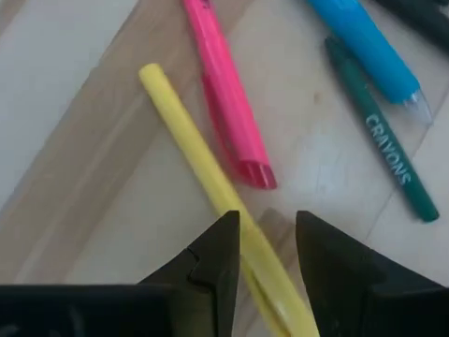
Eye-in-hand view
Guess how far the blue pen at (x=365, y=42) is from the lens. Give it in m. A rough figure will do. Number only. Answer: 0.12
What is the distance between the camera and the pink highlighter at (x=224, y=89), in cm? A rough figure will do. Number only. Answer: 12
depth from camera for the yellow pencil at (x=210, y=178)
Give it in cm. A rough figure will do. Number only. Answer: 12
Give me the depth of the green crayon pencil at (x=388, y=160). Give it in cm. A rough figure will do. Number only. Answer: 13
